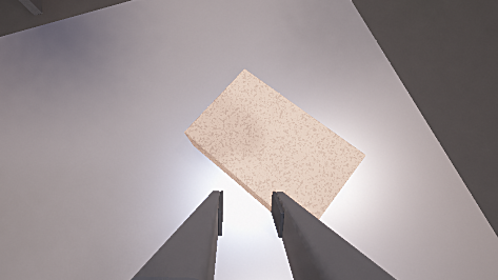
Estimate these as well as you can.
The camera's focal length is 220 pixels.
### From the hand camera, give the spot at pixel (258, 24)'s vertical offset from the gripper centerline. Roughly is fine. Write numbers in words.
up by sixteen centimetres

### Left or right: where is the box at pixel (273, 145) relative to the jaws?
right

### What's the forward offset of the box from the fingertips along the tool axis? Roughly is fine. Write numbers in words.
nine centimetres

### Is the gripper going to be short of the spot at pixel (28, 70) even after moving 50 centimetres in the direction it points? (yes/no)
no

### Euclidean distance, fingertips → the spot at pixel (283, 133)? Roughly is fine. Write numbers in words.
eleven centimetres

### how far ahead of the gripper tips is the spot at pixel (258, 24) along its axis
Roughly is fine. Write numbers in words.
twenty-four centimetres

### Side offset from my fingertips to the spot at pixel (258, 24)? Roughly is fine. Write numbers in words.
right by three centimetres

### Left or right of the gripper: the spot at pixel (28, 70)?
left

